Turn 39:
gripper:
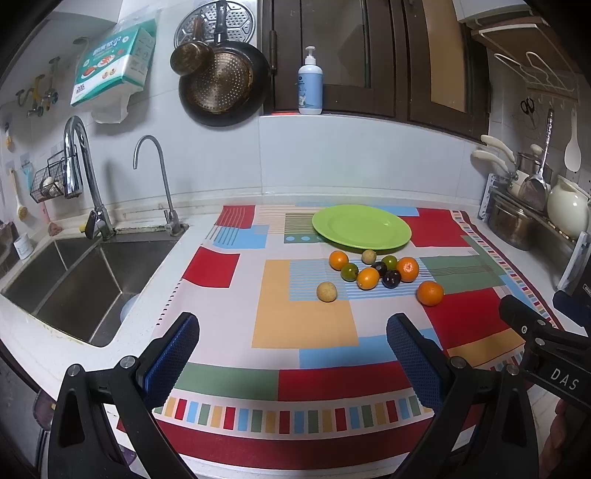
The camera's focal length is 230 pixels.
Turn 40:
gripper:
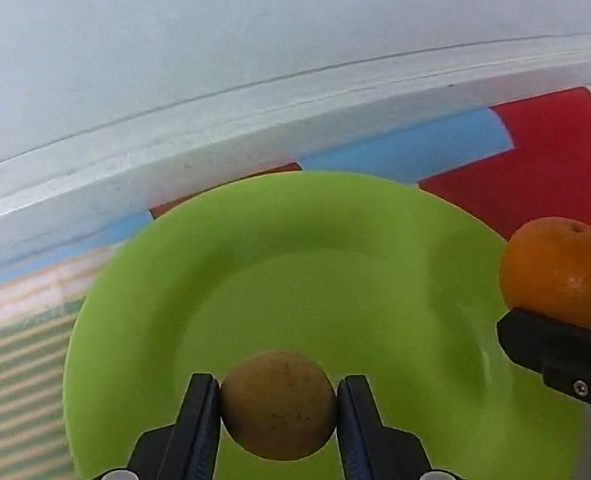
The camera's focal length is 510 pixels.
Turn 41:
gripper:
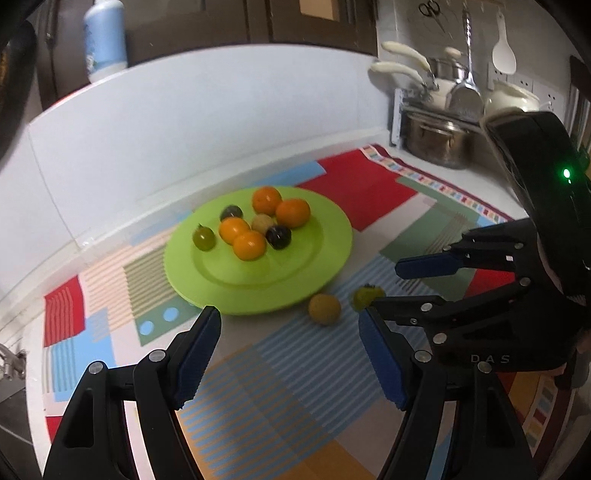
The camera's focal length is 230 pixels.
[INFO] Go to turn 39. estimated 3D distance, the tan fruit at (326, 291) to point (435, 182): 51 cm
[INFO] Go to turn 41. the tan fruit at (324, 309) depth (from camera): 18 cm
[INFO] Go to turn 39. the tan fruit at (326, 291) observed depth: 30 cm
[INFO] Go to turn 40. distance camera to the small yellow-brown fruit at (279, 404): 10 cm
